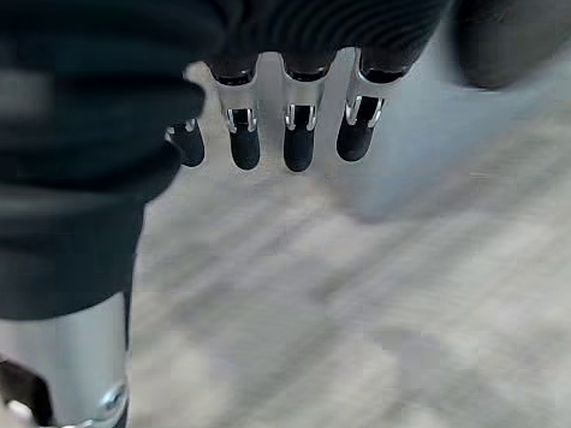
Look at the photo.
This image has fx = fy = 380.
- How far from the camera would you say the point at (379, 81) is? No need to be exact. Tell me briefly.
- That's 14 centimetres.
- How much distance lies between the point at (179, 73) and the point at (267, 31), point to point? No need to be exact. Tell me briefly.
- My estimate is 3 centimetres.
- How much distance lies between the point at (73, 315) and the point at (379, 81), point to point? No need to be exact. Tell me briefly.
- My estimate is 12 centimetres.
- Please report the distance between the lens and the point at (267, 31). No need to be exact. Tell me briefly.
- Approximately 8 centimetres.
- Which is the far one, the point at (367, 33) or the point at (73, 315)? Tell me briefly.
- It's the point at (367, 33).
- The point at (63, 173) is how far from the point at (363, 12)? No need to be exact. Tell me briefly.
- Straight line: 7 centimetres.
